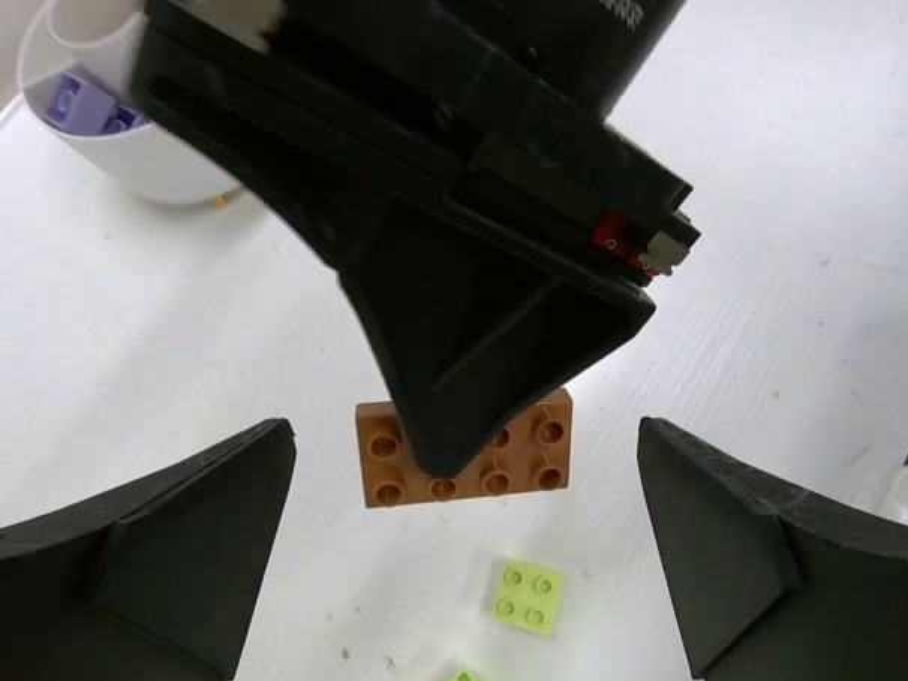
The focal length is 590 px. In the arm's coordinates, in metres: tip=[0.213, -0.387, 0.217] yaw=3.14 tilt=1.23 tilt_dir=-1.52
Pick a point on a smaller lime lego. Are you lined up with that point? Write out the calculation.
Smaller lime lego: pixel (528, 597)
Where the gripper would land if it went straight down: (460, 431)
Offset right in the image ~ -0.001 m
Offset up in the image ~ -0.047 m
Image right, in the arm's axes = (cos(yaw), sin(yaw)) = (cos(3.14), sin(3.14)) = (-1.000, 0.002)
Image up, in the arm's axes = (-sin(yaw), cos(yaw)) = (-0.002, -1.000)
Move = offset right * image right + offset up * image up = -0.001 * (-1.000, 0.002) + (-0.047) * (-0.002, -1.000) = (0.001, 0.047) m
Goal = tip + move = (0.213, -0.387) + (0.001, 0.047) = (0.214, -0.340) m
Length of the move = sqrt(0.001**2 + 0.047**2) = 0.047 m
Lined up (within 0.02 m)? 0.047 >= 0.02, so no
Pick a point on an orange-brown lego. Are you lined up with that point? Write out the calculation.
Orange-brown lego: pixel (528, 457)
Where the gripper would land if it went straight down: (460, 431)
Offset right in the image ~ 0.014 m
Offset up in the image ~ -0.002 m
Image right, in the arm's axes = (cos(yaw), sin(yaw)) = (cos(3.14), sin(3.14)) = (-1.000, 0.002)
Image up, in the arm's axes = (-sin(yaw), cos(yaw)) = (-0.002, -1.000)
Move = offset right * image right + offset up * image up = 0.014 * (-1.000, 0.002) + (-0.002) * (-0.002, -1.000) = (-0.014, 0.002) m
Goal = tip + move = (0.213, -0.387) + (-0.014, 0.002) = (0.199, -0.385) m
Length of the move = sqrt((-0.014)**2 + 0.002**2) = 0.014 m
Lined up (within 0.02 m)? 0.014 < 0.02, so yes
